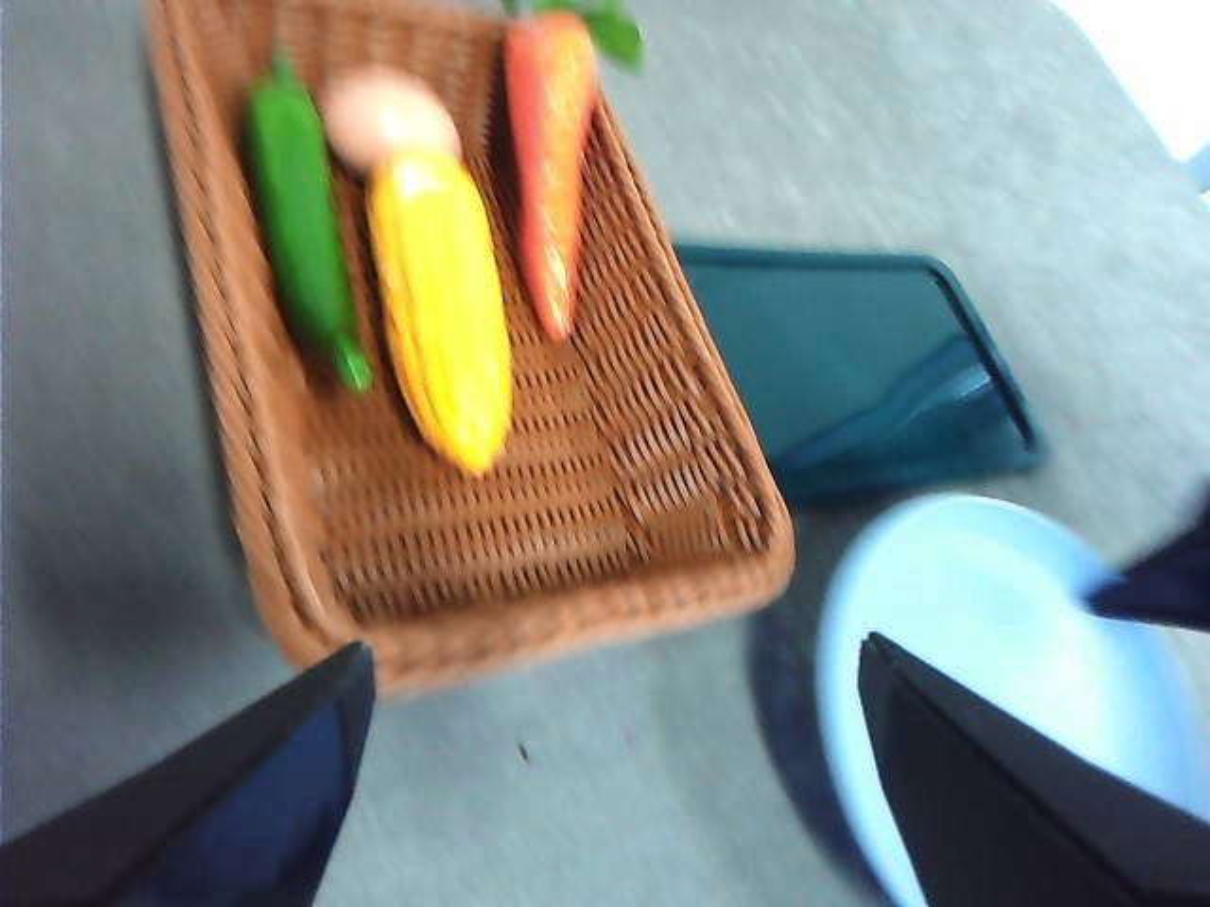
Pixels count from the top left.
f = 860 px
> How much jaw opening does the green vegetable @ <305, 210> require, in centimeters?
Roughly 3 cm
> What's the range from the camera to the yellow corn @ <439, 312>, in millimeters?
Roughly 321 mm
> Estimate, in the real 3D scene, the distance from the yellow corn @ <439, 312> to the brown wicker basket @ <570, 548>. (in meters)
Roughly 0.11 m
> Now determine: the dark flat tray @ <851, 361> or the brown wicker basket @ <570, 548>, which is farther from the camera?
The dark flat tray
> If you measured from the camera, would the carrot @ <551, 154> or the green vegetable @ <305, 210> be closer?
The green vegetable
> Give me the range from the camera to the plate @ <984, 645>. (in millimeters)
Roughly 443 mm
